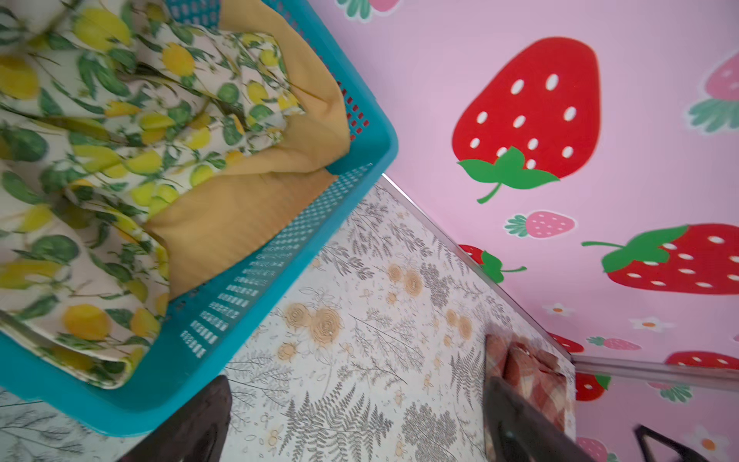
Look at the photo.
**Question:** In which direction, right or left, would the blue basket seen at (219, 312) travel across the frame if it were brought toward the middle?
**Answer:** Right.

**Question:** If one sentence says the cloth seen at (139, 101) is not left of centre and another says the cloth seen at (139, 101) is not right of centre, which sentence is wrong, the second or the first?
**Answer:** The first.

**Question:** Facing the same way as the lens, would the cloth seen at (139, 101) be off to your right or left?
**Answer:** Left.

